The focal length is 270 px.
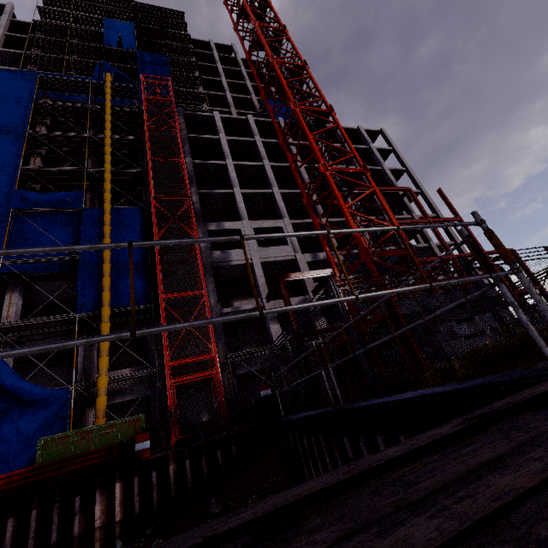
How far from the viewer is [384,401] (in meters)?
4.15

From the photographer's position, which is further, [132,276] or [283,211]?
[283,211]

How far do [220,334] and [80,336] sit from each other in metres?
8.41

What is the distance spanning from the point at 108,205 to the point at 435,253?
100 feet

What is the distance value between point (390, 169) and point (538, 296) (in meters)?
38.5

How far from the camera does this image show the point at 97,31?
37.8 m

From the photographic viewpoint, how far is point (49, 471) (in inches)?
317

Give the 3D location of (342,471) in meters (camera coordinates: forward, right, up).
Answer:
(1.09, 0.27, -0.78)

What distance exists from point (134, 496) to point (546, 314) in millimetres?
10664

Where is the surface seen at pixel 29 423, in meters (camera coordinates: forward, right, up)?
(12.72, -11.35, -6.94)

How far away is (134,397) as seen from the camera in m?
16.1

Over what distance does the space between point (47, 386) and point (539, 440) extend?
982 inches

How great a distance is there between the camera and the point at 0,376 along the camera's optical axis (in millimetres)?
13000

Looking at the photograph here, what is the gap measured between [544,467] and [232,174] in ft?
94.6

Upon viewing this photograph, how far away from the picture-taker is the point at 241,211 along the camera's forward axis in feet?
82.1

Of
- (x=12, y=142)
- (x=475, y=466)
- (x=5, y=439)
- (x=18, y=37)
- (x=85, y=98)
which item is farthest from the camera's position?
(x=18, y=37)

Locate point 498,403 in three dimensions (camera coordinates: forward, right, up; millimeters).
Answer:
(1445, 1186, -684)

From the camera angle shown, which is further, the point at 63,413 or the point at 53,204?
the point at 53,204

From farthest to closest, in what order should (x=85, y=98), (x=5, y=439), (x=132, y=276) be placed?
(x=85, y=98)
(x=5, y=439)
(x=132, y=276)

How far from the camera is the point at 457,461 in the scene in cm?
84

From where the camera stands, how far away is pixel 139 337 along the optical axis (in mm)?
20203

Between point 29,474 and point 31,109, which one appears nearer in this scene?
point 29,474

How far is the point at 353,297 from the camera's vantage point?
1.67m
